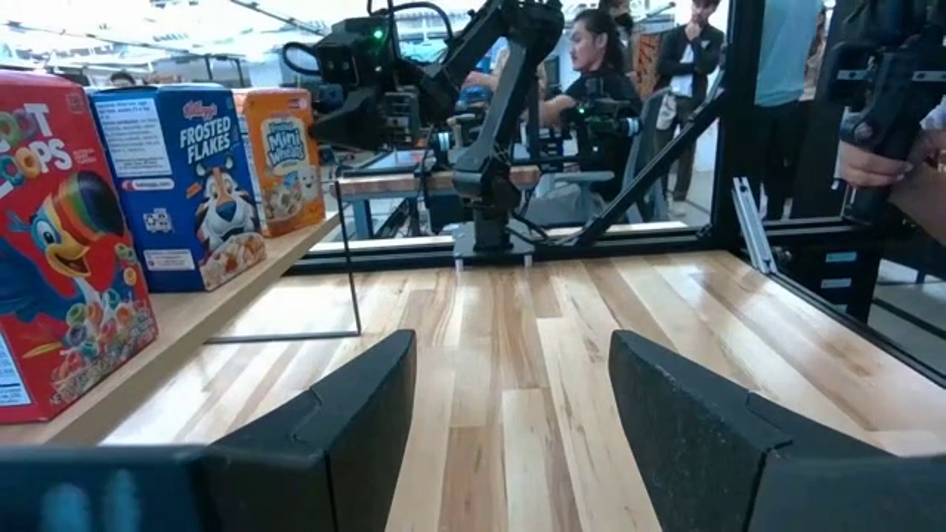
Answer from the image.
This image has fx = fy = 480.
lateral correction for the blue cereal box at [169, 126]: left by 18.4 cm
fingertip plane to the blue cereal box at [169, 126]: 18.1 cm
